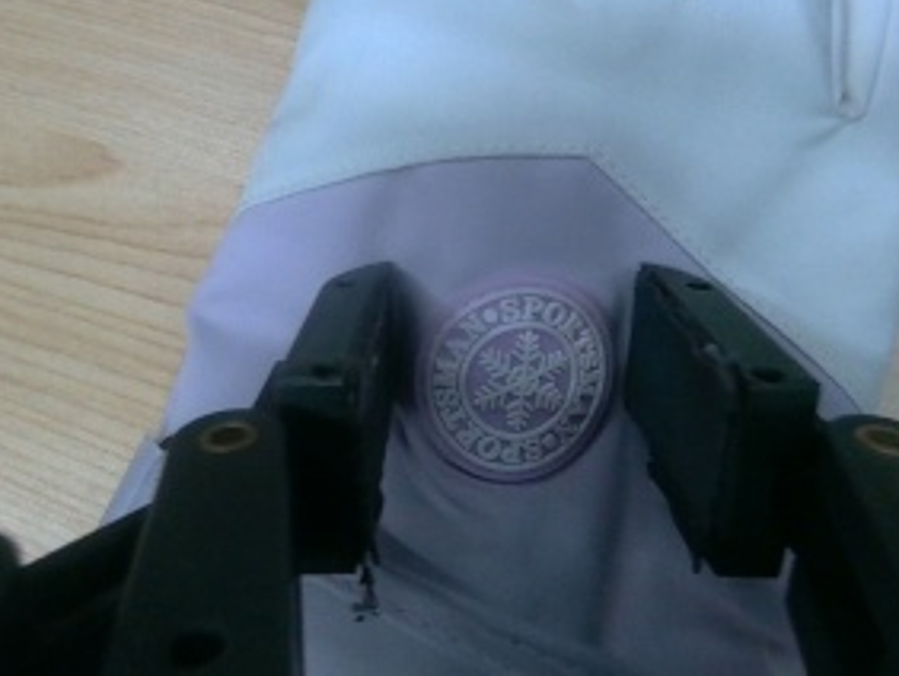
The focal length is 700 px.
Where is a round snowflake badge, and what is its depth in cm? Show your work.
Position in the image: (521, 381)
Edges: (495, 480), (538, 287)
Size in the image = sqrt((538 - 495)**2 + (480 - 287)**2) = 198 px
Physical size ~ 2.7 cm
Depth = focal length * physical size / size in the image = 700 * 2.7 / 198 = 9.5 cm
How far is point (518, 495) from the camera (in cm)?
9.4
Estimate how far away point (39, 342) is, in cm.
13.7
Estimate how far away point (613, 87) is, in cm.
10.9
